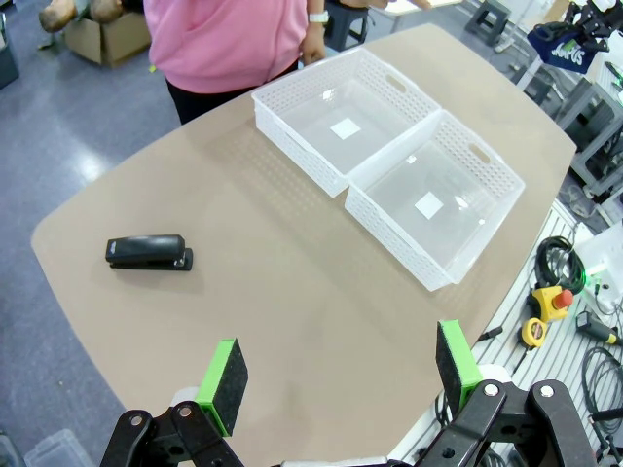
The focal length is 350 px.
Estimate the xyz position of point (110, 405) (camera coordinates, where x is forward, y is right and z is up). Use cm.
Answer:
(111.2, -78.9, -64.5)

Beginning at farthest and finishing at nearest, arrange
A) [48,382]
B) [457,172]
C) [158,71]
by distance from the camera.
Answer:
[158,71] → [48,382] → [457,172]

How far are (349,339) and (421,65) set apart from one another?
2.310 ft

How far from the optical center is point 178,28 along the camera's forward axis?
560 millimetres

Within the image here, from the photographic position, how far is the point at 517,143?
2.436 feet

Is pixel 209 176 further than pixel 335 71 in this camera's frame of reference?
No

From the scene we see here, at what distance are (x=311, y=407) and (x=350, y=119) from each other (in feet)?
1.667

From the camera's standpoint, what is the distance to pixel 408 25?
261.8 centimetres

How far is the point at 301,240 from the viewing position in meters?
0.519

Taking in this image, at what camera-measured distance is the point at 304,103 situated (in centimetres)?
64.3

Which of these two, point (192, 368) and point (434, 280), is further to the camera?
point (434, 280)

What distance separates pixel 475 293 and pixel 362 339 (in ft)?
0.708

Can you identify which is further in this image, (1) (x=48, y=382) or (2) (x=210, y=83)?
(1) (x=48, y=382)

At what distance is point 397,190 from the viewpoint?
595 millimetres

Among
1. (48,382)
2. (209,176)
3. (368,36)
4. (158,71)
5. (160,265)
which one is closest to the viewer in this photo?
(160,265)

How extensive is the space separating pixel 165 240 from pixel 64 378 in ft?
3.983

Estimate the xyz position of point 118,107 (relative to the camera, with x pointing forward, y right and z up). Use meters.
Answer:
(1.696, -1.103, 0.746)

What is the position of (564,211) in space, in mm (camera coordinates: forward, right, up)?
(873, 752, 83)

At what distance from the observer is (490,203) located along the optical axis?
62.7cm

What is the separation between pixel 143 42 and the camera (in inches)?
71.64

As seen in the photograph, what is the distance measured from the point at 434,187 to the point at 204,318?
0.449 metres

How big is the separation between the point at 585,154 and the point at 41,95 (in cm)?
377.4

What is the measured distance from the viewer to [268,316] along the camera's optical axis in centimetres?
46.0
